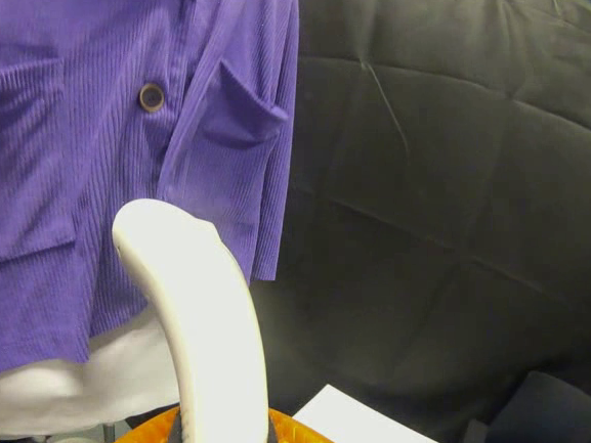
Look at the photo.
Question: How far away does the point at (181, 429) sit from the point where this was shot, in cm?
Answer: 9.0 centimeters

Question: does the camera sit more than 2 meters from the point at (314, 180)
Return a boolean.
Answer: false

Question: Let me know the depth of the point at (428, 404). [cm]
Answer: 52.0 centimeters

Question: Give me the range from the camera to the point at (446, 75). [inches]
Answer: 20.7 inches

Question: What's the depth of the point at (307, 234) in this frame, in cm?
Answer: 64.7 centimeters

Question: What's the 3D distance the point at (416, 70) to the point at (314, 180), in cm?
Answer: 33.3 centimeters

